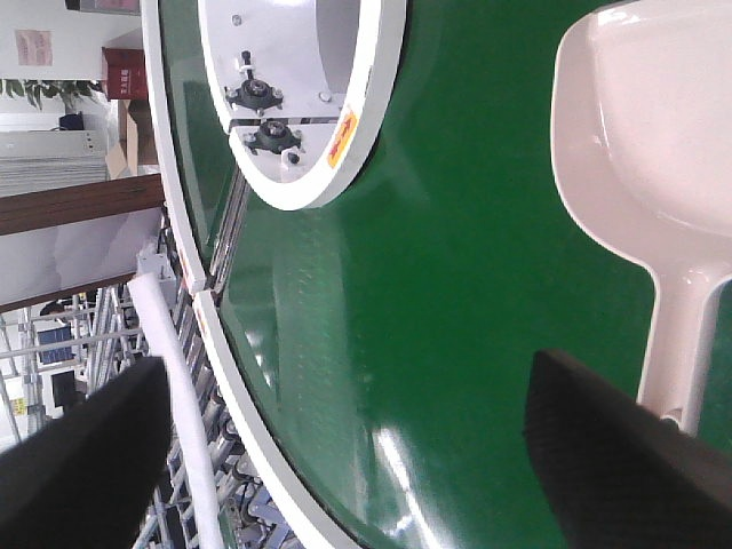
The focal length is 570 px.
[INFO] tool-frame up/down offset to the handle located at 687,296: down by 65 millimeters
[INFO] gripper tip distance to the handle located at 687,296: 260 millimeters
